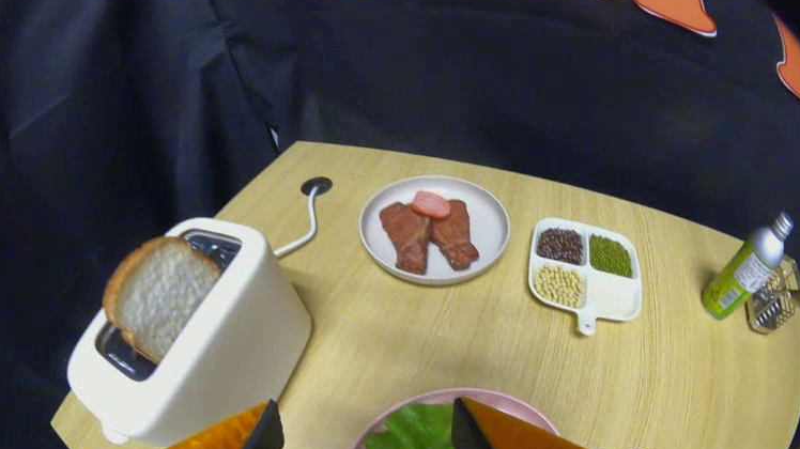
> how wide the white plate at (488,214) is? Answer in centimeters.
That'd be about 20.8 cm.
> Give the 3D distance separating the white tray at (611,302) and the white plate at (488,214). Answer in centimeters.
Roughly 22.4 cm in a straight line.
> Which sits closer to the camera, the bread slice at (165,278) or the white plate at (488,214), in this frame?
The nearer one is the bread slice.
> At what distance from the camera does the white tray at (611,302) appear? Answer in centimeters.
35.0 cm from the camera.
